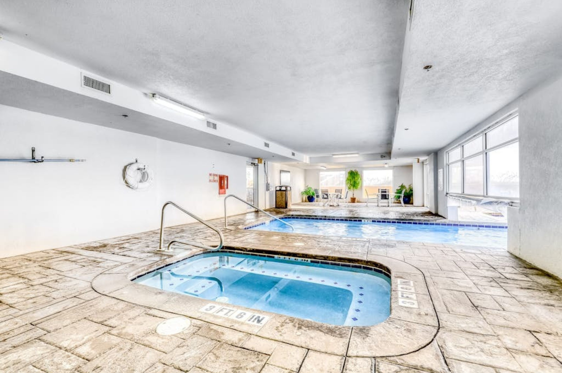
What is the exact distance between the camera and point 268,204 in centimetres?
1155

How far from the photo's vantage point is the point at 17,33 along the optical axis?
8.09 feet

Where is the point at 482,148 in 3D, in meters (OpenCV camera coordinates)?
(3.91, -0.74, 4.89)

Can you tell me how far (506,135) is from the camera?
4.02 m

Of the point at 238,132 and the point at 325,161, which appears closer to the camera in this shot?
the point at 238,132

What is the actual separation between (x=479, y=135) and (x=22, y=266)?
25.5 ft

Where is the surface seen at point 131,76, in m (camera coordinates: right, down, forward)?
(-2.01, -1.47, 3.39)

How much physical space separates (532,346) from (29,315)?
11.8ft

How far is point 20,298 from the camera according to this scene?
2.31m

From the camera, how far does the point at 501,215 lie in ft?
29.1

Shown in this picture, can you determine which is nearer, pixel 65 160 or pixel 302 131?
pixel 65 160

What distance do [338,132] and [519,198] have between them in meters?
4.16

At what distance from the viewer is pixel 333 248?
13.1 ft

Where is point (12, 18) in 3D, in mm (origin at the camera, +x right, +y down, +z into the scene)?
(-2395, -1494, 2246)

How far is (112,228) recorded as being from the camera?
507 centimetres

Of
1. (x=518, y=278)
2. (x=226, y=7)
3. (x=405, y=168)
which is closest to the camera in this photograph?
(x=226, y=7)

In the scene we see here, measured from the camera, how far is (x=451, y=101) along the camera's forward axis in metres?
3.52

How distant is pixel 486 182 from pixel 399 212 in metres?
4.49

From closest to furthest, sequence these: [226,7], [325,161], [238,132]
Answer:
[226,7]
[238,132]
[325,161]

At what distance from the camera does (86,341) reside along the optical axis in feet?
5.44

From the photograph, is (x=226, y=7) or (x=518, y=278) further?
(x=518, y=278)

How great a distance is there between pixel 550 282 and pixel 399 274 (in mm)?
1445

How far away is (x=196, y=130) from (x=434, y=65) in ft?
14.1
